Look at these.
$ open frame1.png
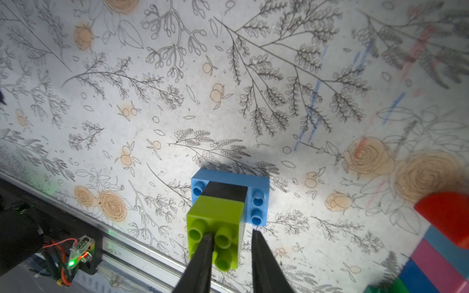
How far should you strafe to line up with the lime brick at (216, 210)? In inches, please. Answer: 0.4 left
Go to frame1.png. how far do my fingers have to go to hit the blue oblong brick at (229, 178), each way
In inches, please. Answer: 0.1 left; 0.2 up; 1.9 forward
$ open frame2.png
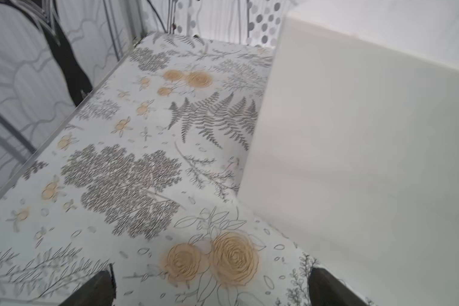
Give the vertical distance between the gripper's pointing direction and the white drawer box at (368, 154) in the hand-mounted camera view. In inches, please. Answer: 2.0 up
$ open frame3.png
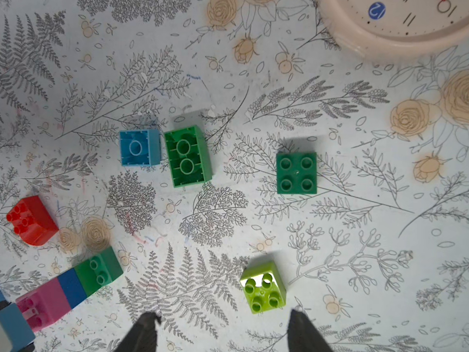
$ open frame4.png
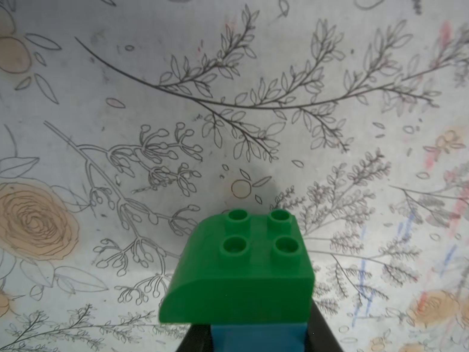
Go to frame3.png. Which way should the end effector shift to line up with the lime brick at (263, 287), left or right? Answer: right
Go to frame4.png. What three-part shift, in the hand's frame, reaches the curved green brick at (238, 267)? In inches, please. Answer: 0.2 left; 1.6 up; 0.8 back
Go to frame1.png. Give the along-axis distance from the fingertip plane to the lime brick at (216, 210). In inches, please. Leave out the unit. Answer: 0.4
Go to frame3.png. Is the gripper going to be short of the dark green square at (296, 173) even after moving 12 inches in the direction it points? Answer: No
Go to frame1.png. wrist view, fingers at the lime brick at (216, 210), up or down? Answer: up
